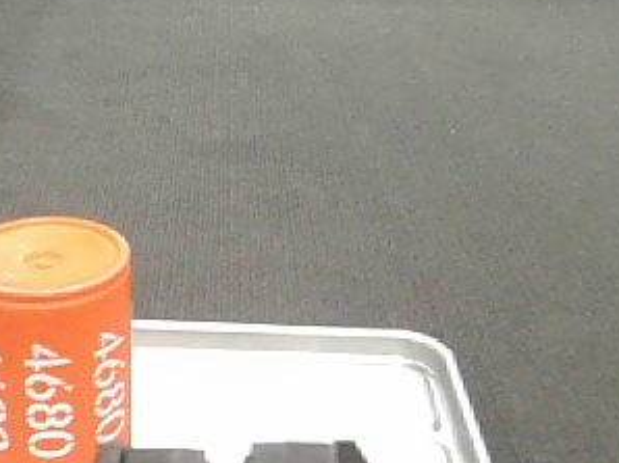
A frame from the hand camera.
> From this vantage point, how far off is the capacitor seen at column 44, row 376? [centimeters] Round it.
27 cm.
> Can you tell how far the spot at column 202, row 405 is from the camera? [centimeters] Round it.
36 cm.
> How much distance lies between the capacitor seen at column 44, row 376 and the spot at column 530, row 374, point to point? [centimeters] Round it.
20 cm.
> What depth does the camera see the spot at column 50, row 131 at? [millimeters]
572 mm.
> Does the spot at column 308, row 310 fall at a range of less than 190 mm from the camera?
No.
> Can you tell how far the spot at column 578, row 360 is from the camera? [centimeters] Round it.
40 cm.
